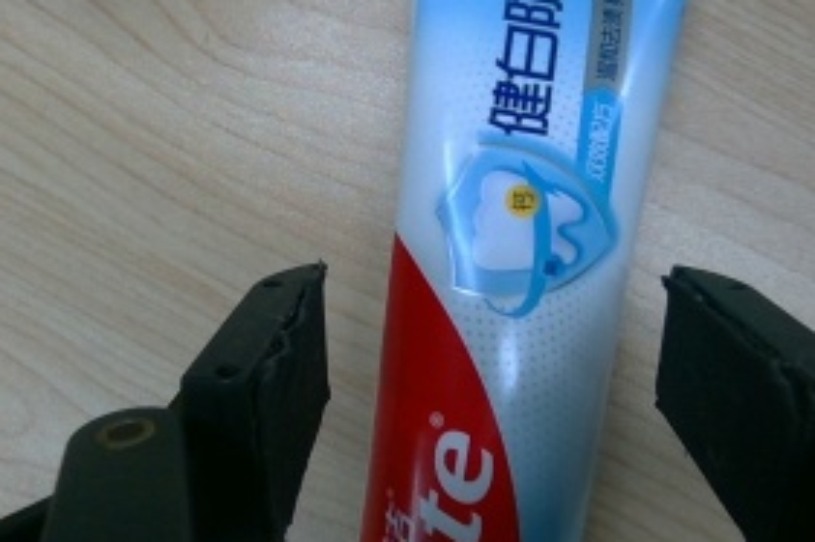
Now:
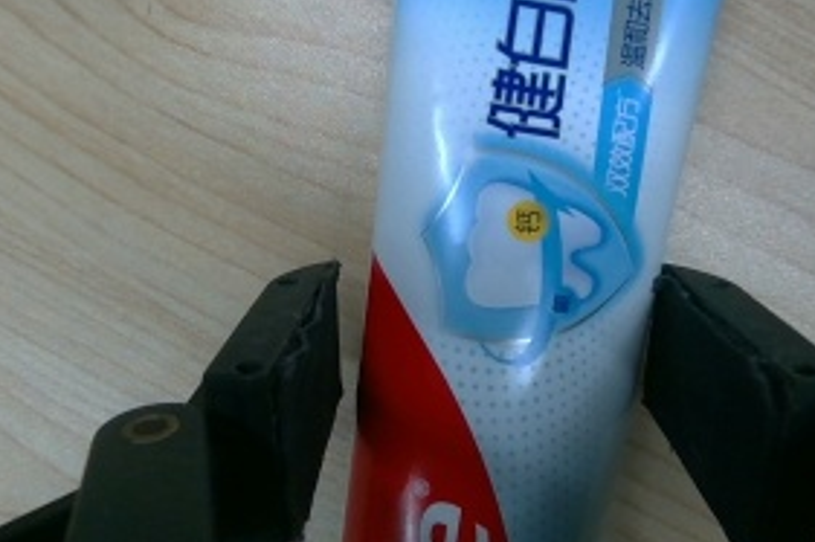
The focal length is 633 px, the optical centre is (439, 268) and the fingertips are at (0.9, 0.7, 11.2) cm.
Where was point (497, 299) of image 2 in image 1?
[497, 263]
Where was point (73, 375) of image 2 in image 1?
[130, 349]
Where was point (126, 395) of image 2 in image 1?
[176, 366]
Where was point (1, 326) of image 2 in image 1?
[69, 306]
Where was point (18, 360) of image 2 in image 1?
[83, 336]
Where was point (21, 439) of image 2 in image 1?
[82, 405]
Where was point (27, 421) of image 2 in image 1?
[88, 390]
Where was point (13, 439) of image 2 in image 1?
[75, 405]
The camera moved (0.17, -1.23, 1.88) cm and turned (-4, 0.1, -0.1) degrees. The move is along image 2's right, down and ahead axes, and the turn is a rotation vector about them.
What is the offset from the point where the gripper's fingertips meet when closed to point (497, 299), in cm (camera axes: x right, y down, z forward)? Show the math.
In image 1: (497, 263)
Lens distortion: small
With the camera's turn undone = (497, 263) rotated by (4, -0.1, 0.1) degrees = (496, 219)
Disparity in y = 219 − 299 = -80 px
Pixels from centre = 219 − 268 = -49 px
Depth = (focal length × move down − pixels from centre × move ahead) ÷ disparity = (633 × (-1.23) − (-49) × 1.88) ÷ (-80) = (-778.59 − (-92.12)) ÷ (-80) = -686.47 ÷ (-80) = 8.6 cm
Right of the camera = (x − centre x) × depth ÷ focal length = (497 − 439) × 8.6 ÷ 633 = 0.8 cm
Down from the camera = (y − centre y) × depth ÷ focal length = (299 − 268) × 8.6 ÷ 633 = 0.4 cm
From the fingertips = (right, down, depth) − fingertips = (0.8, 0.4, 8.6) − (0.9, 0.7, 11.2) = (-0.1, -0.3, -2.6) cm
Between the fingers? maybe
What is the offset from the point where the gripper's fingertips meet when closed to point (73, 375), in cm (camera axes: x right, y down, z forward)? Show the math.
In image 1: (130, 349)
Lens distortion: small
With the camera's turn undone = (130, 349) rotated by (4, -0.1, 0.1) degrees = (131, 304)
Disparity in y = 304 − 375 = -71 px
Pixels from centre = 304 − 268 = 36 px
Depth = (focal length × move down − pixels from centre × move ahead) ÷ disparity = (633 × (-1.23) − 36 × 1.88) ÷ (-71) = (-778.59 − 67.68) ÷ (-71) = -846.27 ÷ (-71) = 11.9 cm
Right of the camera = (x − centre x) × depth ÷ focal length = (73 − 439) × 11.9 ÷ 633 = -6.9 cm
Down from the camera = (y − centre y) × depth ÷ focal length = (375 − 268) × 11.9 ÷ 633 = 2.0 cm
From the fingertips = (right, down, depth) − fingertips = (-6.9, 2.0, 11.9) − (0.9, 0.7, 11.2) = (-7.8, 1.3, 0.7) cm
Between the fingers? no
